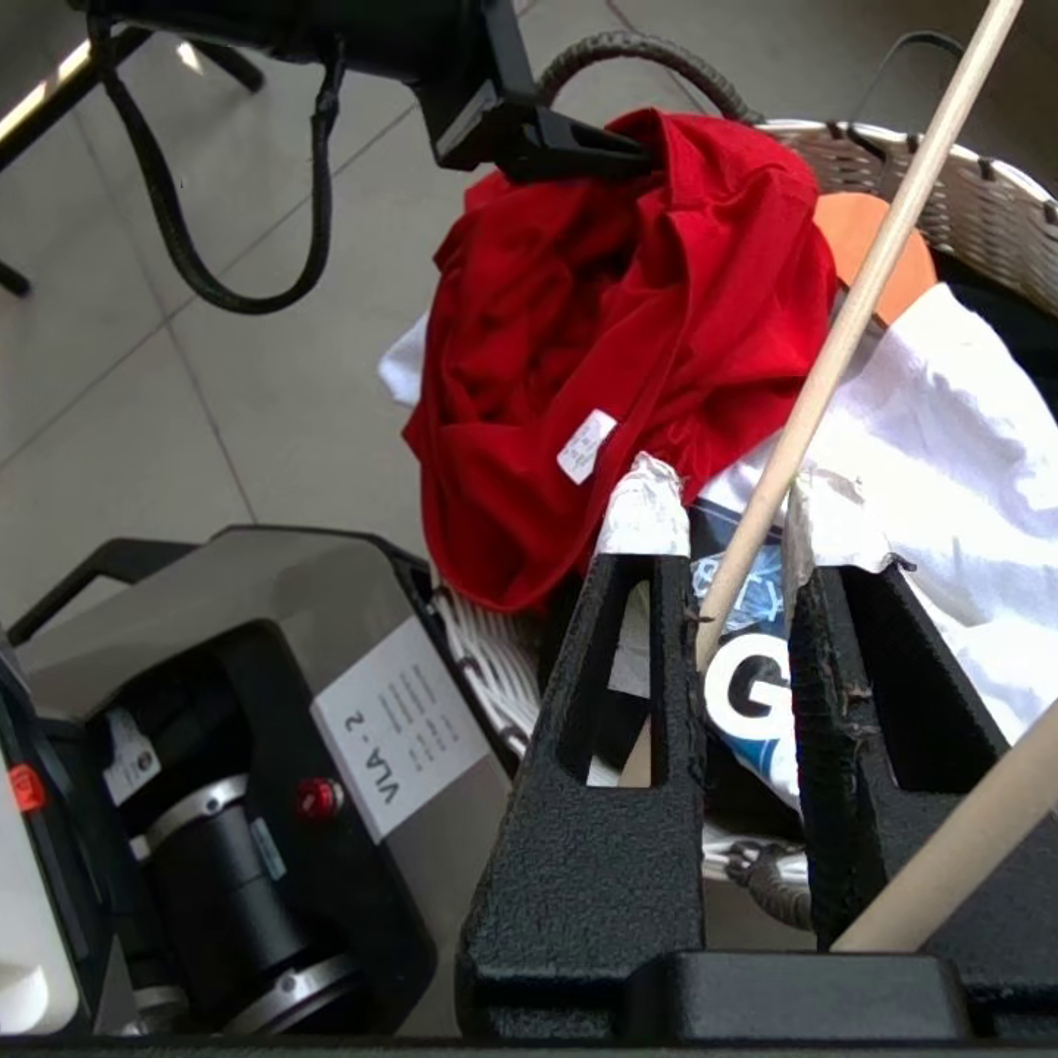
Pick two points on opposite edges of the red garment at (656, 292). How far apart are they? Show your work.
Physical size ≈ 21.4 cm
Opposite edges: (415, 455), (816, 185)
Size in the image = √((816 − 415)² + (455 − 185)²) = 483 px
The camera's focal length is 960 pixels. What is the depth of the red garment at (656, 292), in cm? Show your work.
Distance = focal length × physical size ÷ size in the image = 960 × 21.4 ÷ 483 = 42.5 cm
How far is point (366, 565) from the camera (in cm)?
60.8
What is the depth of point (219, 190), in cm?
111.4
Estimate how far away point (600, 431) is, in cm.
39.5
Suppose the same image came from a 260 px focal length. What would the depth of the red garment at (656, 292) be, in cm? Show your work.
Distance = focal length × physical size ÷ size in the image = 260 × 21.4 ÷ 483 = 11.5 cm
